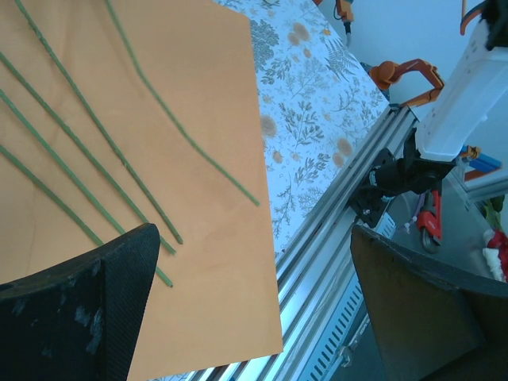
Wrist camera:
### Find the left/right offset of the paper at (217, 319) relative to the tips of the gripper. Answer in meters. Reply in plain English.
The lateral offset of the paper at (217, 319) from the gripper fingertips is 0.041 m to the left.

### Along the direction of approach, how far does the paper at (217, 319) lie ahead of the tips? Answer in meters. Reply in plain English.
Along the tool axis, the paper at (217, 319) sits beyond the tool tip by 0.037 m.

